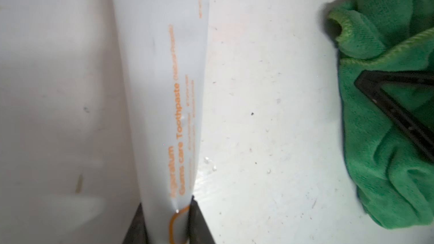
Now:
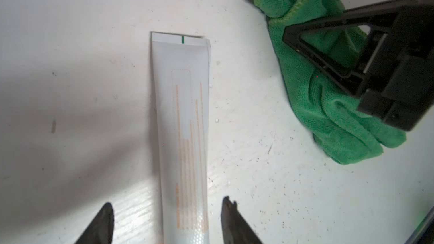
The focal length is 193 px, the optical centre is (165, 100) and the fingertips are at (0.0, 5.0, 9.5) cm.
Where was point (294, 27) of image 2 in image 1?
[378, 74]
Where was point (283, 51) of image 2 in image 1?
[354, 96]
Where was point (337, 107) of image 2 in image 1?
[407, 174]
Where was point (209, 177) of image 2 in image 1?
[253, 239]
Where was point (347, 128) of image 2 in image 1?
[408, 196]
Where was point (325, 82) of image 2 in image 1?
[406, 144]
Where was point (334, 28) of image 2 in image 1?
[432, 87]
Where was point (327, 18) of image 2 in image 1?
[427, 74]
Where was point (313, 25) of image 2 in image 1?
[405, 77]
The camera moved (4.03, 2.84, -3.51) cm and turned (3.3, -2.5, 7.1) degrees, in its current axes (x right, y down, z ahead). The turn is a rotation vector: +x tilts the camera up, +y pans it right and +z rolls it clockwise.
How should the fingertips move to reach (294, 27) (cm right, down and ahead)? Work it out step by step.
Match in image 1: (378, 74)
Lens distortion: small
Without the rotation = (378, 74) rotated by (-3.3, 2.5, -7.1) degrees = (391, 57)
Disparity in x = 391 - 294 = 97 px
Pixels from centre = 391 - 165 = 226 px
Depth = (focal length · move right - pixels from centre · move ahead) / disparity = (193 · 4.03 - 226 · (-3.51)) / 97 = (777.79 - (-793.26)) / 97 = 1571.05 / 97 = 16.2 cm
Right of the camera ≈ 10.9 cm
Down from the camera ≈ -5.7 cm
From the fingertips = (right, down, depth) - fingertips = (10.9, -5.7, 16.2) - (0.0, 5.0, 9.5) = (10.9, -10.7, 6.7) cm
Would the fingertips close on that exact spot? no
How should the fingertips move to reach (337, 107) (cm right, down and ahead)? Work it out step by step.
Match in image 1: (407, 174)
Lens distortion: small
Without the rotation = (407, 174) rotated by (-3.3, 2.5, -7.1) degrees = (444, 158)
Disparity in x = 444 - 337 = 107 px
Pixels from centre = 444 - 165 = 279 px
Depth = (focal length · move right - pixels from centre · move ahead) / disparity = (193 · 4.03 - 279 · (-3.51)) / 107 = (777.79 - (-979.29)) / 107 = 1757.08 / 107 = 16.4 cm
Right of the camera = (x - centre x) · depth / focal length = (337 - 165) · 16.4 / 193 = 14.6 cm
Down from the camera = (y - centre y) · depth / focal length = (107 - 100) · 16.4 / 193 = 0.6 cm
From the fingertips = (right, down, depth) - fingertips = (14.6, 0.6, 16.4) - (0.0, 5.0, 9.5) = (14.6, -4.4, 6.9) cm
Would the fingertips close on that exact spot? no
